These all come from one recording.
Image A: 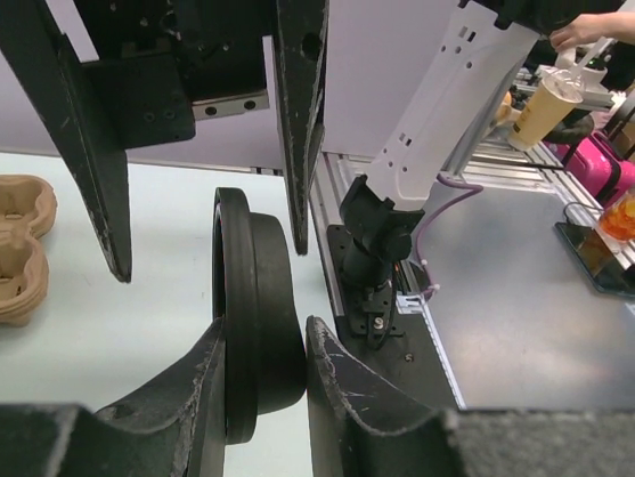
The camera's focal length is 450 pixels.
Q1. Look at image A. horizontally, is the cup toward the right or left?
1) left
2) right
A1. 2

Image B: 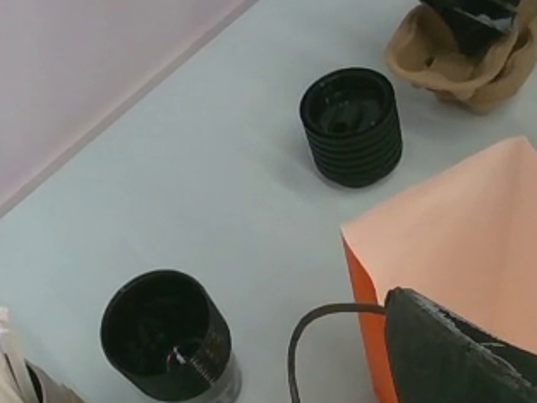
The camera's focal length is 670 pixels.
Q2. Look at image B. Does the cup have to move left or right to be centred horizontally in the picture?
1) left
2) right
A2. 2

